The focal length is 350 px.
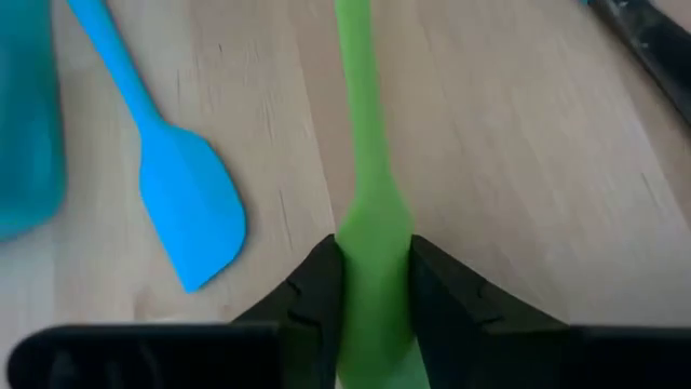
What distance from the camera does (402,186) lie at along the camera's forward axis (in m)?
0.095

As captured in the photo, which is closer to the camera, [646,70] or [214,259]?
[646,70]

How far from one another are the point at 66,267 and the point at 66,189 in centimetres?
3.2

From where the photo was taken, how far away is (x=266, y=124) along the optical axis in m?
0.111

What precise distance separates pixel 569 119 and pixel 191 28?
5.14 inches

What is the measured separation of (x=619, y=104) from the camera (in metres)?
0.084

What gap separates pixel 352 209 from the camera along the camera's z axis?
0.094 m

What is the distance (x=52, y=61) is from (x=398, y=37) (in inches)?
6.18

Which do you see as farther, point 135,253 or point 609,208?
point 135,253

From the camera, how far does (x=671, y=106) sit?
0.264 ft

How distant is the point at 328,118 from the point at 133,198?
8.1 cm

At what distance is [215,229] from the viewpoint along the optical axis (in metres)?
0.111

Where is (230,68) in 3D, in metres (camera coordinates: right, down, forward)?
(-0.040, -0.044, 0.123)

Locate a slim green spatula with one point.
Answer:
(365,162)

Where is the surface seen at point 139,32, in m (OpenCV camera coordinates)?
(-0.083, -0.065, 0.141)

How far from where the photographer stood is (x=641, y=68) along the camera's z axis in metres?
0.084

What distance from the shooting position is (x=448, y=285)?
73mm

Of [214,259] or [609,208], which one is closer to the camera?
[609,208]
